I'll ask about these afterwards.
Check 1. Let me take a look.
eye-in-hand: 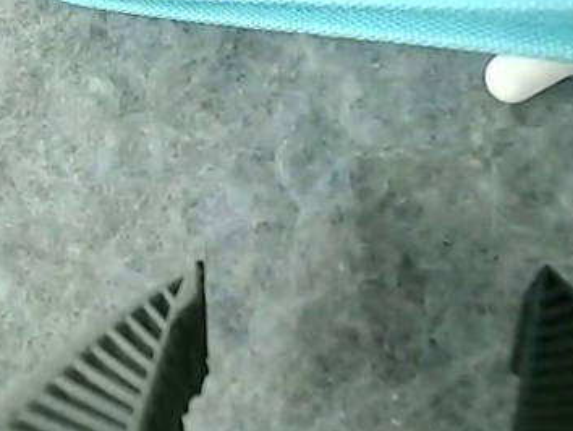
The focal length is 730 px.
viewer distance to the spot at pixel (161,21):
18 cm
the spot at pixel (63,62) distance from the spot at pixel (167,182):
5 cm
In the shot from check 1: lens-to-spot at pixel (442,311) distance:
14 cm
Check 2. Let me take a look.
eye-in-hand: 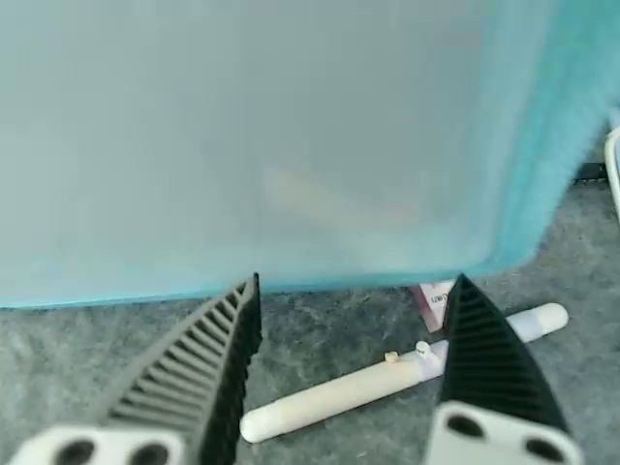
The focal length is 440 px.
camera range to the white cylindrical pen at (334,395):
16 cm
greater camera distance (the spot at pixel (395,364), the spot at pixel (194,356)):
the spot at pixel (395,364)
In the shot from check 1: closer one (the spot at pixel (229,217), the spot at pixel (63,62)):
the spot at pixel (229,217)
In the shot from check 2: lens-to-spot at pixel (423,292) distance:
18 cm
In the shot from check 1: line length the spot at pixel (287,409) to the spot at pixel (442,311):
4 cm
